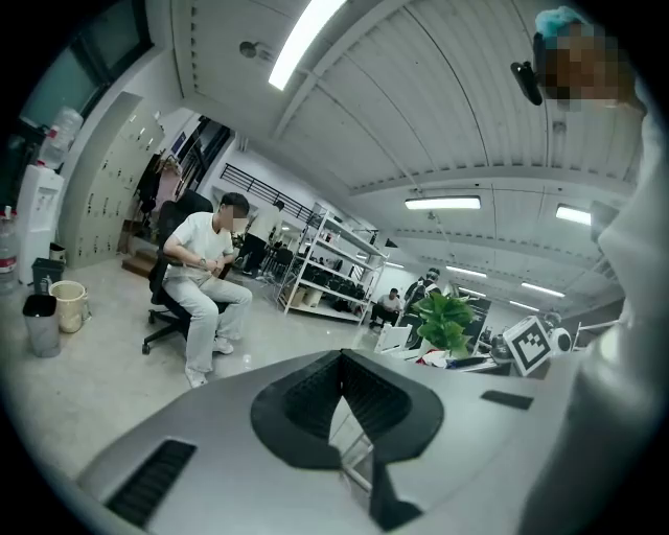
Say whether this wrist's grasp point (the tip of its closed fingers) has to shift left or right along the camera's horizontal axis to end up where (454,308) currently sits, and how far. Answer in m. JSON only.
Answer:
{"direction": "right", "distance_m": 0.336}

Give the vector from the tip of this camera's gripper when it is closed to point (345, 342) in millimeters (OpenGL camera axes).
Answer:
(118, -1124, -2364)

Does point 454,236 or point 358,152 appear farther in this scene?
point 454,236

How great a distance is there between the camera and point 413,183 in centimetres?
210.9

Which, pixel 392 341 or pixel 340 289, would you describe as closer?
pixel 392 341

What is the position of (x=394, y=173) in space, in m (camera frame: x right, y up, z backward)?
(0.960, 1.652, -2.333)

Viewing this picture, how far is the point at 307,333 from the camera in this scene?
87.16 inches

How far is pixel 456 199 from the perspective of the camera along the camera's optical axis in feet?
5.631

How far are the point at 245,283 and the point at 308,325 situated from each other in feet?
4.518

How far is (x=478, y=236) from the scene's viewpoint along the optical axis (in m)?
2.687

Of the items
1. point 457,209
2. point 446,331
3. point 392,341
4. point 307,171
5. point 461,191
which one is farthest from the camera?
point 307,171

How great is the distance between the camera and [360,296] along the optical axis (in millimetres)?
3828

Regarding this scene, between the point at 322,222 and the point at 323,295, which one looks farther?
the point at 323,295

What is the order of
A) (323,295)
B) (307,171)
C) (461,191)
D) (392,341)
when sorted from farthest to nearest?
(323,295) > (307,171) > (461,191) > (392,341)

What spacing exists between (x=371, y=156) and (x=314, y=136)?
3.308 feet

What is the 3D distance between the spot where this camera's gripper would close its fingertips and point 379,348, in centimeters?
61.2

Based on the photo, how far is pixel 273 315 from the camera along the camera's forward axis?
2338 mm

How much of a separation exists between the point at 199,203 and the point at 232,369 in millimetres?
1333

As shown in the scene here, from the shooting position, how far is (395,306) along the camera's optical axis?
3.824 m

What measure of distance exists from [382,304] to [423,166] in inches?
123.73

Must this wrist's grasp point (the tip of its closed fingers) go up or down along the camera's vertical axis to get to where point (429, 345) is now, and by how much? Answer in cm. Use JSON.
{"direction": "down", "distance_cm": 20.6}

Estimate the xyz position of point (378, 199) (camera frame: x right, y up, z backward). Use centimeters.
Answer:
(92.0, 162.4, -328.6)

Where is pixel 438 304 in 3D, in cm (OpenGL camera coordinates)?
(29.6, -9.8, -41.3)

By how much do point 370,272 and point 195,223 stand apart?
3.792 meters

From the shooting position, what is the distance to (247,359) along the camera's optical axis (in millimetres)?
1139

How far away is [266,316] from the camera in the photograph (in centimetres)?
216.9

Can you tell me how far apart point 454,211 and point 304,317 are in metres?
3.442
